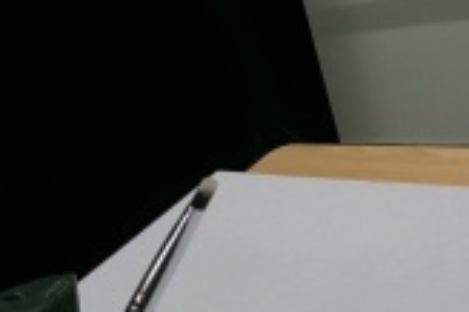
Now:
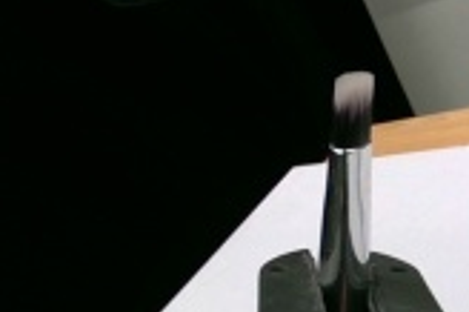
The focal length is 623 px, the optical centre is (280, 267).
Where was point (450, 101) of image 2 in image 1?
[374, 128]
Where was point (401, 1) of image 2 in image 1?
[342, 25]
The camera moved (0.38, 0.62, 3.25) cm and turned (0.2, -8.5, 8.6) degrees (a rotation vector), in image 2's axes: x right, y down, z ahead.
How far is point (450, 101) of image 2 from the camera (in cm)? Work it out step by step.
Same point in image 1: (374, 128)
Lens distortion: small
Without the rotation = (374, 128) rotated by (-0.2, 8.5, -8.6) degrees = (448, 106)
Disparity in y = 106 - 101 = 5 px, too small to triangulate
Depth ≈ 172.9 cm
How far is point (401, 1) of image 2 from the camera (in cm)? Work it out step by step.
Same point in image 1: (342, 25)
Lens distortion: small
Without the rotation = (342, 25) rotated by (-0.2, 8.5, -8.6) degrees = (399, 9)
Disparity in y = 9 - 1 = 8 px, too small to triangulate
Depth ≈ 160.9 cm
